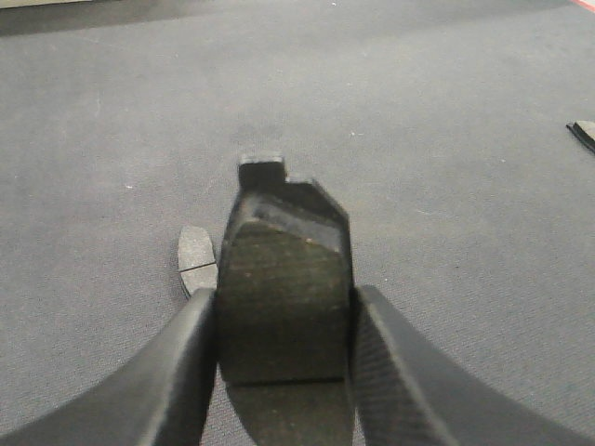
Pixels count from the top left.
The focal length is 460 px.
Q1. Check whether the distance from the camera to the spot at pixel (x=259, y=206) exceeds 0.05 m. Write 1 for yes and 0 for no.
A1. 1

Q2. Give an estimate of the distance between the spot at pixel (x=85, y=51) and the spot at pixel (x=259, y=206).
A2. 0.731 m

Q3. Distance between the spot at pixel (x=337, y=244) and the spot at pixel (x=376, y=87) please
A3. 0.590 m

